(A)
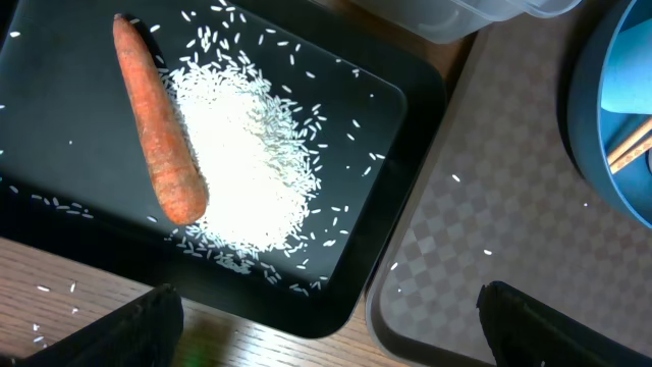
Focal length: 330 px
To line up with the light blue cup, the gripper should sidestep right.
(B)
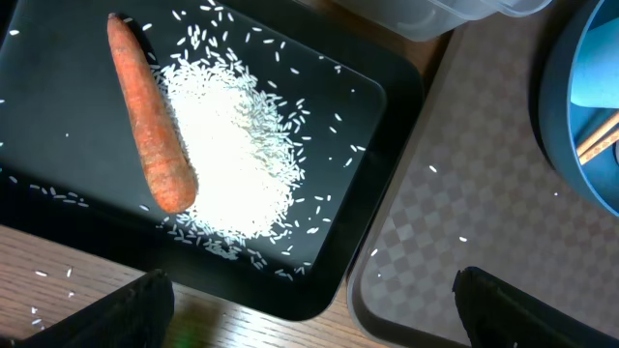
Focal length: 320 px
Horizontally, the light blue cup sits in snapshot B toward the right.
